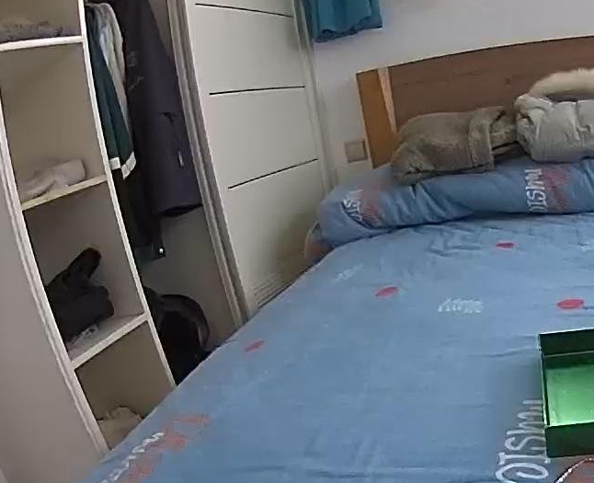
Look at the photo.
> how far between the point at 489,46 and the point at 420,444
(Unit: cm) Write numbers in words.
one hundred seventy-two centimetres
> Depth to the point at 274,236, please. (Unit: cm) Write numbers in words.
one hundred ninety-five centimetres
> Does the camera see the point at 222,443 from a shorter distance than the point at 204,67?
yes
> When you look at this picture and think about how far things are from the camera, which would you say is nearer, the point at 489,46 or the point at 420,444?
the point at 420,444
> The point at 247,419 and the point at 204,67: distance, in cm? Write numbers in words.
one hundred twenty-five centimetres
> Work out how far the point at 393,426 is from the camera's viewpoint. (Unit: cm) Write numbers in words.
sixty centimetres
